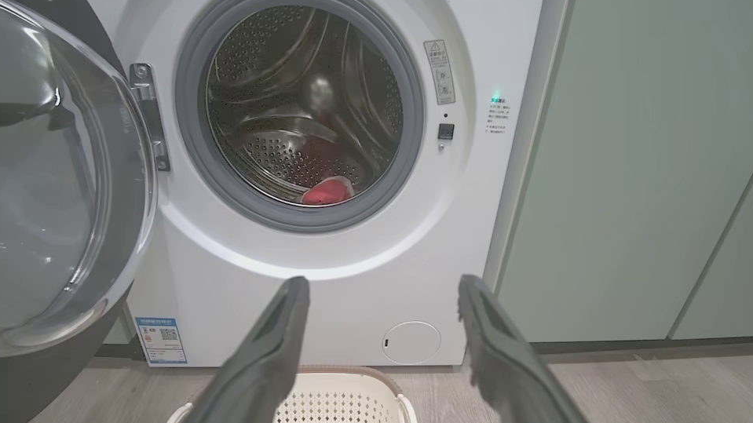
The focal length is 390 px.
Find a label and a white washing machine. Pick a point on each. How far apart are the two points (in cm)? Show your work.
Label: at (437, 55), depth ≈ 51.6 cm
White washing machine: at (388, 102), depth ≈ 55.9 cm
Difference in the image plane ≈ 8.3 cm
Depth difference = 55.9 − 51.6 = 4.3 cm
Total distance = √(difference in the image plane² + depth difference²) = √(8.3² + 4.3²) = 9.3 cm
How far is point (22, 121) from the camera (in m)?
0.303
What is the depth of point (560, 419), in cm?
6.3
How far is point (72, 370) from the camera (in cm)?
41.5
